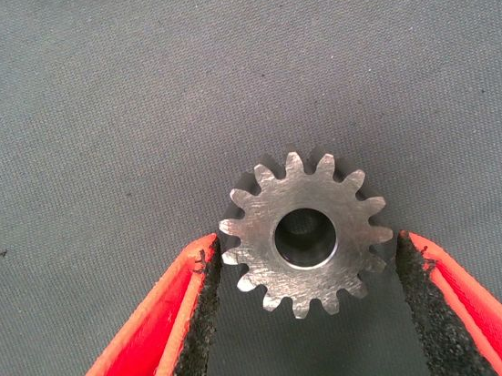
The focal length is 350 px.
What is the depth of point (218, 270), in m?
0.096
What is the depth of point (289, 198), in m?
0.083
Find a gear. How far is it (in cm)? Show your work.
Position in the image: (302, 264)
Endpoints: (288, 295), (326, 154)
Span in pixels = √((326 − 288)² + (295 − 154)²) = 146 px
True span ≈ 3.6 cm
Depth = focal length × true span ÷ span in pixels = 350 × 3.6 ÷ 146 = 8.6 cm
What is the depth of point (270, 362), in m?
0.114
